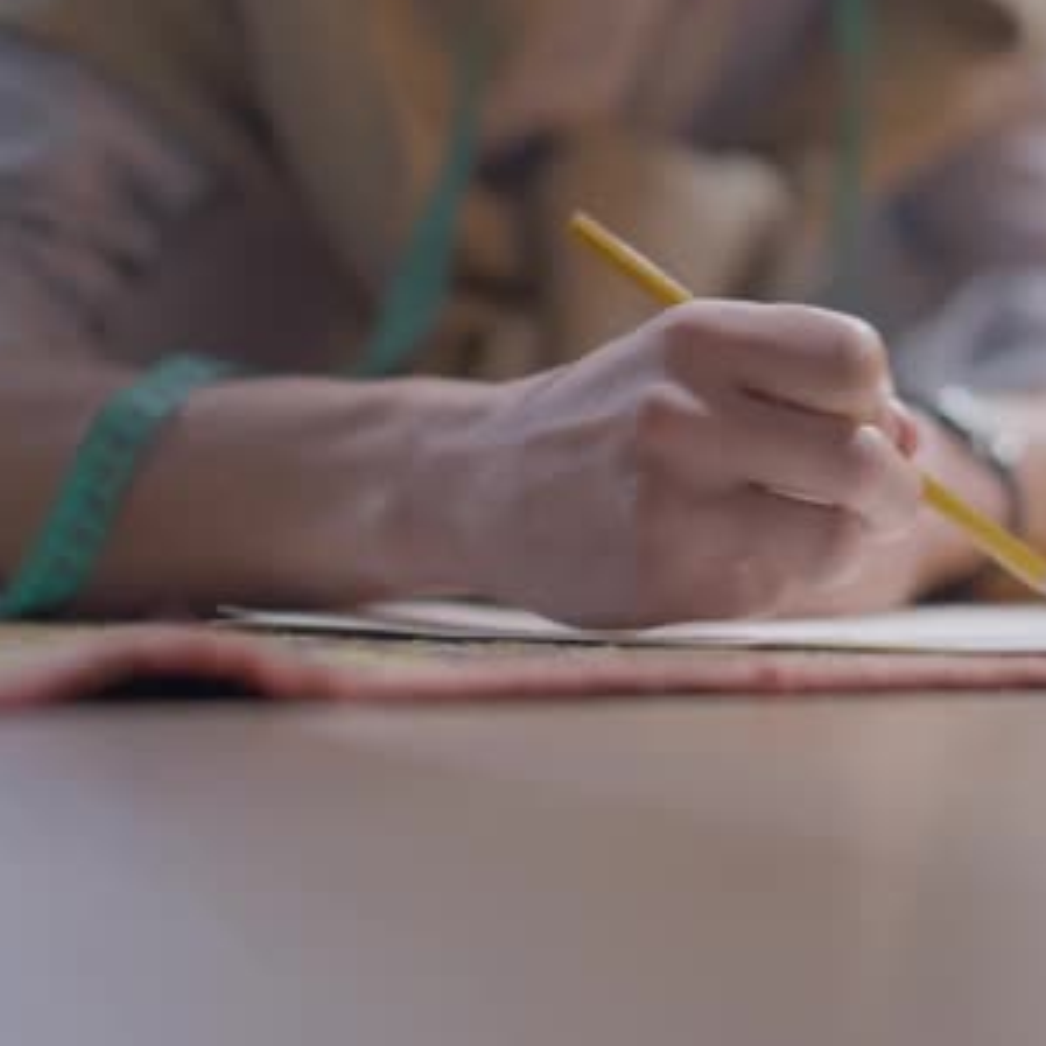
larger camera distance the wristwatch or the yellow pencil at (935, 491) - The wristwatch
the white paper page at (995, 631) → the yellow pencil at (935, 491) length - 3.5 centimetres
